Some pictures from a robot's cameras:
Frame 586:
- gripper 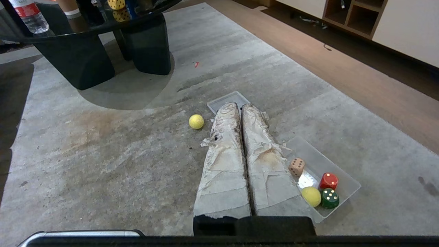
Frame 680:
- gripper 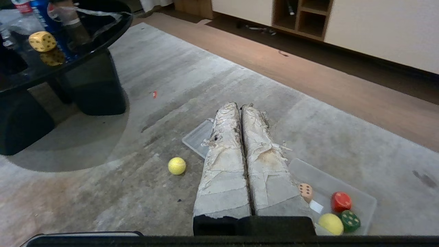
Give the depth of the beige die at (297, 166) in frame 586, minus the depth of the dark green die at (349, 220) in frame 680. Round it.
14 centimeters.
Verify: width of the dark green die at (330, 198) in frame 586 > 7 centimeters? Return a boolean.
False
